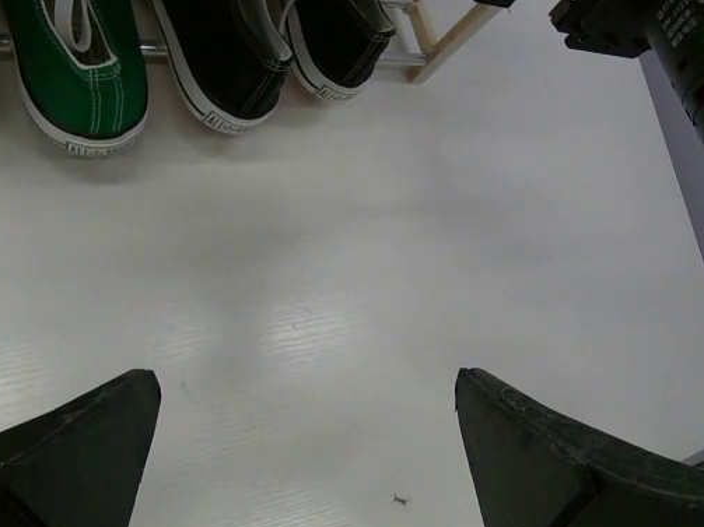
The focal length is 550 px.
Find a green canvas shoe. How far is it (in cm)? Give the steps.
Pixel: (73, 25)
Edges: (20, 73), (139, 47)
Apparent size = sqrt((139 - 20)^2 + (73 - 47)^2) = 122 px
Actual size ≈ 6.5 cm
Distance = focal length * actual size / apparent size = 550 * 6.5 / 122 = 29.3 cm
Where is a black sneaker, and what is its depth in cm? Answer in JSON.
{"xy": [231, 56], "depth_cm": 32.3}
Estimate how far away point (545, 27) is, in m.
0.626
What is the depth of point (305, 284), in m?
0.409
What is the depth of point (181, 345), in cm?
35.6
